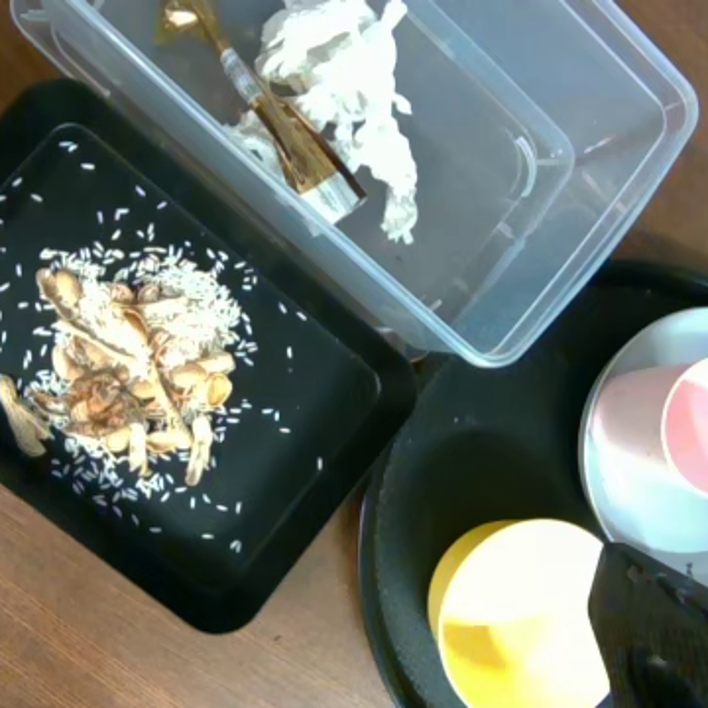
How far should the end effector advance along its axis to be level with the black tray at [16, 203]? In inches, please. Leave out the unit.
11.5
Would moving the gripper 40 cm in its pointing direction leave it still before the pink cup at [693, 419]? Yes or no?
no
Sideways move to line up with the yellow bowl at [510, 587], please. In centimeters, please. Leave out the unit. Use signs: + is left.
-14.2
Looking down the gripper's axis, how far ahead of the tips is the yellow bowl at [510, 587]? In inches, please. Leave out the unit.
9.0
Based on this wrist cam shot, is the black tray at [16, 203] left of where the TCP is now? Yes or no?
yes
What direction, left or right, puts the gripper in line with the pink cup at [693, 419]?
right
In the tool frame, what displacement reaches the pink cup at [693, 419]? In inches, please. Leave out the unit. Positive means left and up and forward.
[-8.4, -4.1, 8.5]
